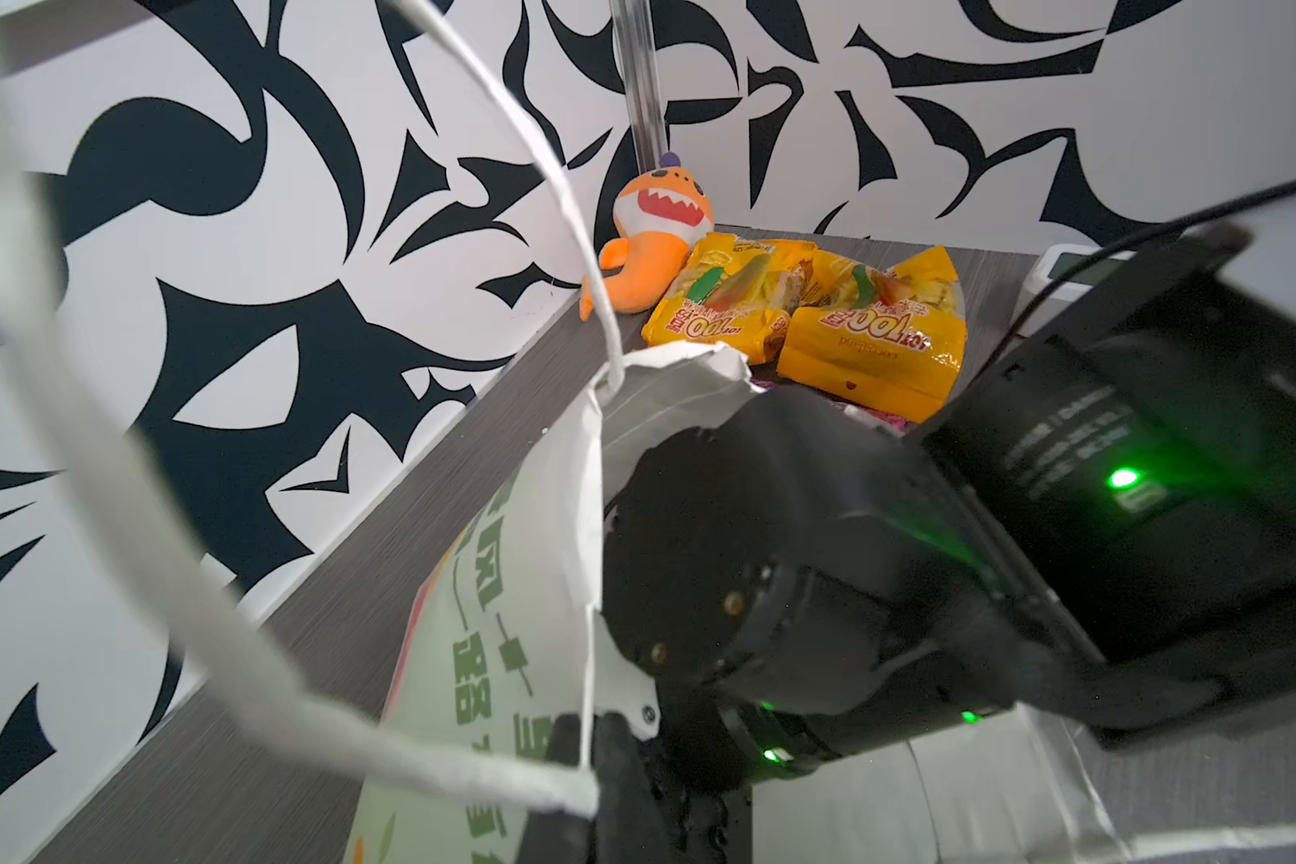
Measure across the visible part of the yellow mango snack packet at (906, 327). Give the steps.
Physical span: about 14.1 cm
Opposite edges: (803, 295), (965, 346)
Span in the image = sqrt((965 - 803)^2 + (346 - 295)^2) = 170 px
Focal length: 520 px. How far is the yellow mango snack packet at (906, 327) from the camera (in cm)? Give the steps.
Depth = focal length * physical span / span in the image = 520 * 14.1 / 170 = 43.1 cm
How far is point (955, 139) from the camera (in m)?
0.56
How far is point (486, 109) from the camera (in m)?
0.56
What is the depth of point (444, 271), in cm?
57.5
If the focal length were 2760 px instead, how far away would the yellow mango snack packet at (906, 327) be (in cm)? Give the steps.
Depth = focal length * physical span / span in the image = 2760 * 14.1 / 170 = 228.9 cm
